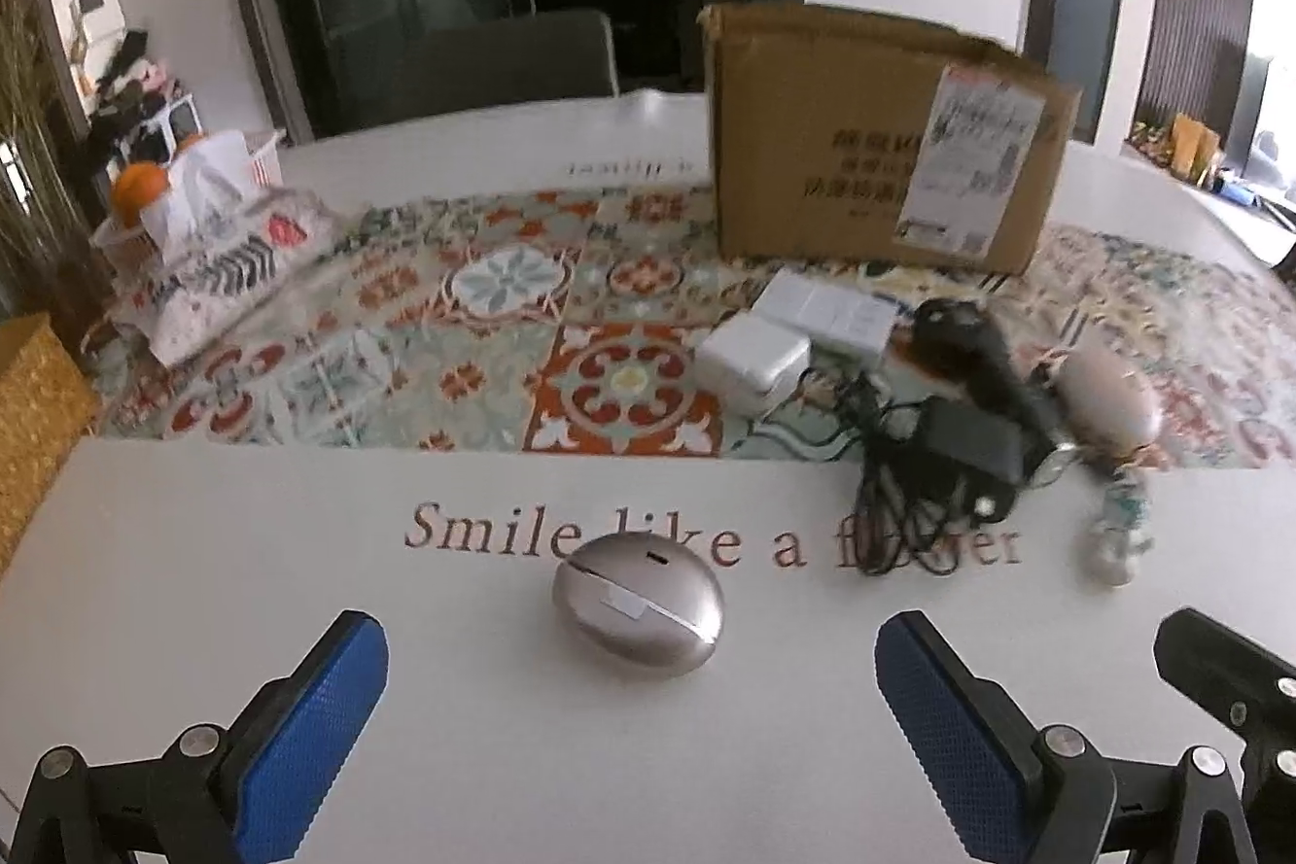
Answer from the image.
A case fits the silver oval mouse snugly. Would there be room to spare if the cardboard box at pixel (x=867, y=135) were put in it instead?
no

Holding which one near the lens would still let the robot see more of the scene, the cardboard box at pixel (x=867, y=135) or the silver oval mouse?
the silver oval mouse

